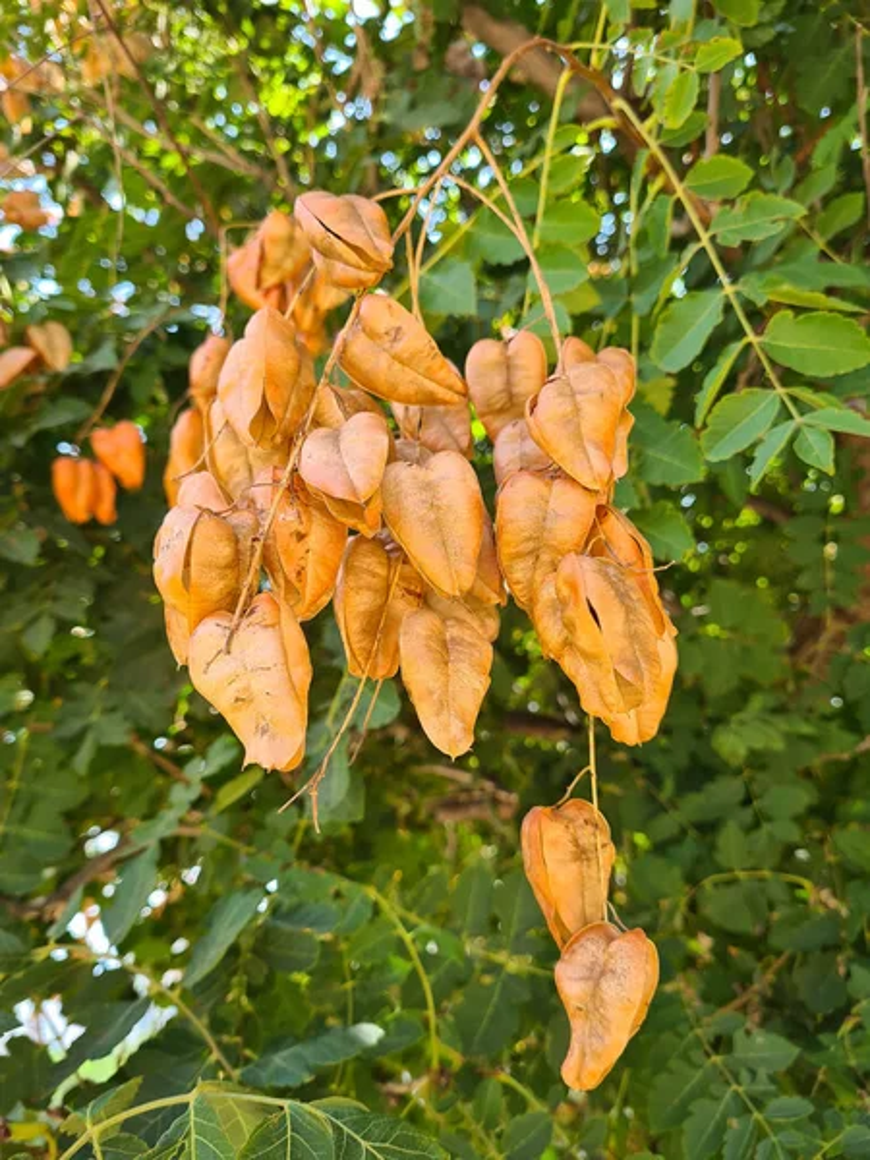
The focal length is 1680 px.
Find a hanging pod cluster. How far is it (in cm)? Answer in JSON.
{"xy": [325, 497], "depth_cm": 46.7}
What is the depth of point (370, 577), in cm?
48.2
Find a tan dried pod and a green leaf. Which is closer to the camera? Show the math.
Tan dried pod: at (258, 679), depth ≈ 45.1 cm
Green leaf: at (310, 1056), depth ≈ 59.6 cm
Compare the depths: 45.1 < 59.6
Closer to the camera: tan dried pod
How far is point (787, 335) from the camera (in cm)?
59.8
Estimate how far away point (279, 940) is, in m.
0.668
